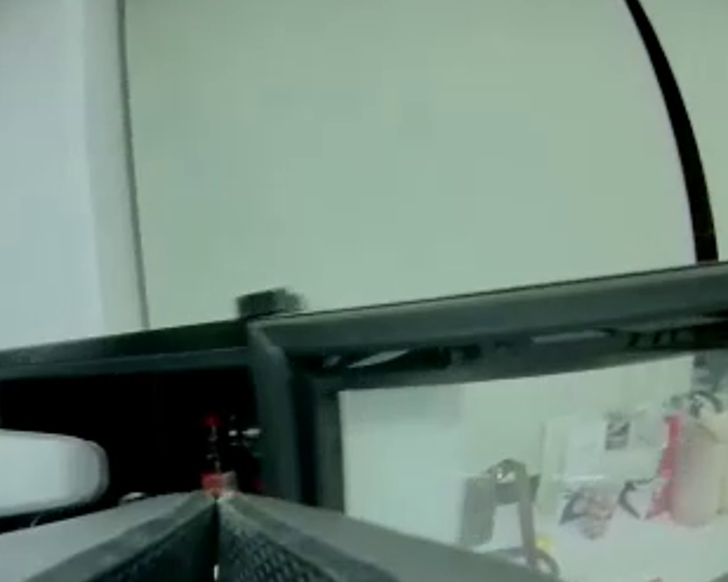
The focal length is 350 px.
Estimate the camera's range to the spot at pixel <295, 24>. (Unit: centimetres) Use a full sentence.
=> Measured from the camera, the spot at pixel <295, 24> is 89.0 cm away.
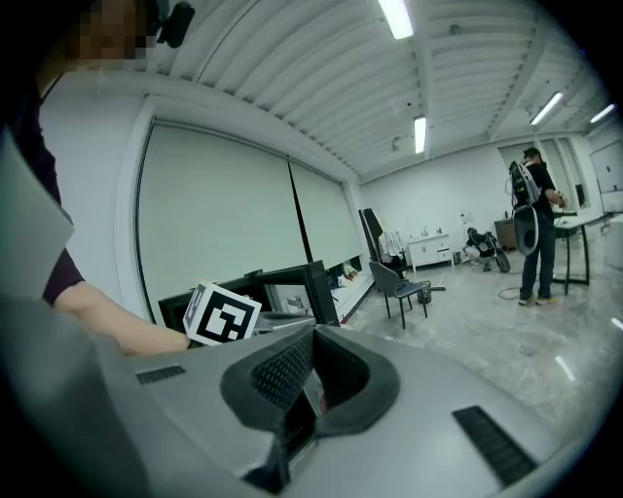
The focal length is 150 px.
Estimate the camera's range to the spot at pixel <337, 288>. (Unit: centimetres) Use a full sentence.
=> Measured from the camera, the spot at pixel <337, 288> is 238.1 cm away.
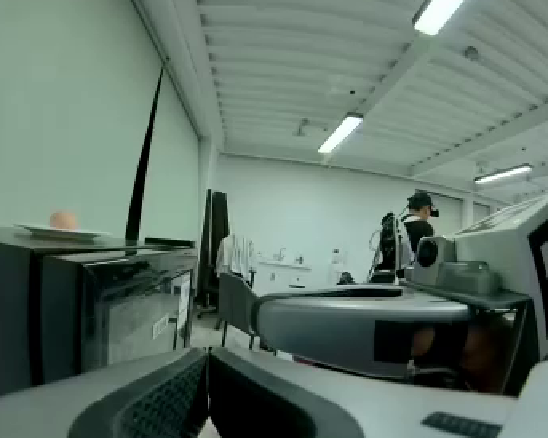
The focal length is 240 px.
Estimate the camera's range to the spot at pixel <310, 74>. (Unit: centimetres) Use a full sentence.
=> Measured from the camera, the spot at pixel <310, 74> is 241.3 cm away.
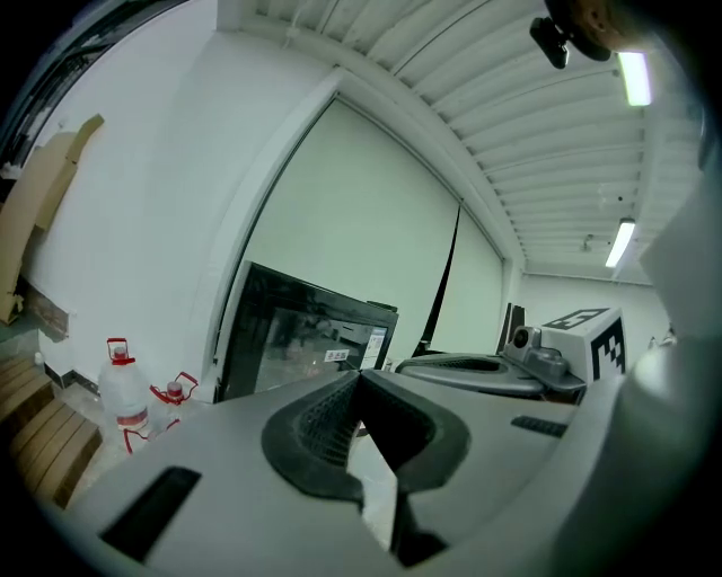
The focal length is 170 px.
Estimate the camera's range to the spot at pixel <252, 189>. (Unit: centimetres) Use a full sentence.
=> Measured from the camera, the spot at pixel <252, 189> is 65.4 cm away.
